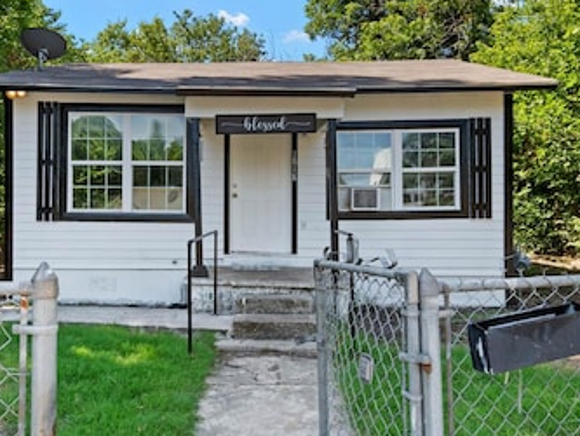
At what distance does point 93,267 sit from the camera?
7.42 meters

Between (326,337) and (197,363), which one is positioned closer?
(326,337)

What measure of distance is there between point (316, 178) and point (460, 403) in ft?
16.0

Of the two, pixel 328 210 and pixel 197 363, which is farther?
pixel 328 210

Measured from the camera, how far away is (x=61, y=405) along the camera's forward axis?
11.5 feet

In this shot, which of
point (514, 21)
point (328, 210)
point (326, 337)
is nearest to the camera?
point (326, 337)

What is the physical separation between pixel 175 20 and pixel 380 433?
91.7 ft

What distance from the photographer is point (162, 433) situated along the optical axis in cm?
322

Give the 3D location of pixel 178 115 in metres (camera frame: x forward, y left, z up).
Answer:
(7.72, 1.64, 1.48)

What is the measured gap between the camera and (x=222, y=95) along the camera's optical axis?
710cm

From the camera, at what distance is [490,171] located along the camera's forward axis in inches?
311

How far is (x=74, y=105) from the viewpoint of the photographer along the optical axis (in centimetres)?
741

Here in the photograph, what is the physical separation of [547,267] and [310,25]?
1580 centimetres

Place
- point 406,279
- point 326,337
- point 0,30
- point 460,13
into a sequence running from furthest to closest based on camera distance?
point 460,13
point 0,30
point 326,337
point 406,279

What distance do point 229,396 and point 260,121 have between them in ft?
12.9

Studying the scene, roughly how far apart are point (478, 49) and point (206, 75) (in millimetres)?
12004

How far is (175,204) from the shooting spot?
7.68m

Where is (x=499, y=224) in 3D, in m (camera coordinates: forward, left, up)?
(7.94, -2.94, -0.09)

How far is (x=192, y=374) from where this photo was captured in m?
4.45

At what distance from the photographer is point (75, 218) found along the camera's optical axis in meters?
7.39

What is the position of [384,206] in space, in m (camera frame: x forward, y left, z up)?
(8.07, -1.36, 0.16)

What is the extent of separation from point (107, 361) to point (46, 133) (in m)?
4.19

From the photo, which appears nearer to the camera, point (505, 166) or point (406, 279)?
point (406, 279)
